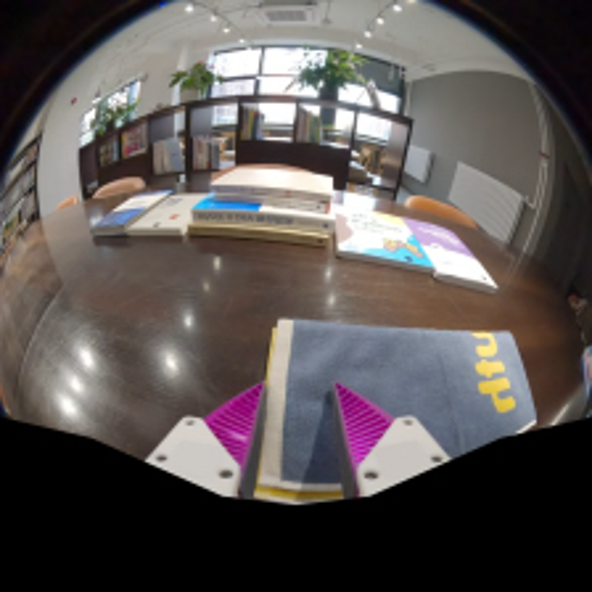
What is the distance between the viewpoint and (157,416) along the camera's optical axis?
0.519 ft

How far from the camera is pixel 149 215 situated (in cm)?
43.0

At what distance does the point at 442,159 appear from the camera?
9.265 ft

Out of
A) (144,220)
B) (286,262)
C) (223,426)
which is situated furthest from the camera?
(144,220)

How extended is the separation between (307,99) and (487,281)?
1445 millimetres

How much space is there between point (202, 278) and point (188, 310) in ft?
0.200

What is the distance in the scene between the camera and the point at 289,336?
0.747ft

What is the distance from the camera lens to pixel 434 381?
195 mm

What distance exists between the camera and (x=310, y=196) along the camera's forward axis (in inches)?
14.85

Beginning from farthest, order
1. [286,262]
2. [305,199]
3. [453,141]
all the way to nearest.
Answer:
1. [453,141]
2. [305,199]
3. [286,262]

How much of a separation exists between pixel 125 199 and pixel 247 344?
2.552ft

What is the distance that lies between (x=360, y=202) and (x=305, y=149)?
0.884m

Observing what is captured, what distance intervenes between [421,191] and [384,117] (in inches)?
129.17

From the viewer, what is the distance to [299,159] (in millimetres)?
1285

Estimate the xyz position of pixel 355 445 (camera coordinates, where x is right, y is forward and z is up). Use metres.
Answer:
(0.027, 0.086, -0.068)

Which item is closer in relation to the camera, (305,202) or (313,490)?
(313,490)

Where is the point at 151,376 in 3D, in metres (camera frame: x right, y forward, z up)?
(-0.144, 0.187, -0.081)

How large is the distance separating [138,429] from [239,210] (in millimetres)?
357

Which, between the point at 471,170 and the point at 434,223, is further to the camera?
the point at 471,170

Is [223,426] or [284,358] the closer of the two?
[223,426]

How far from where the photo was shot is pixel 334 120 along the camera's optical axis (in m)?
4.429

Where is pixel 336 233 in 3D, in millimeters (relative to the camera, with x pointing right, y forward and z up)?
(75, 415, 114)

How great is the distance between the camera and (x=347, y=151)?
121.4 centimetres
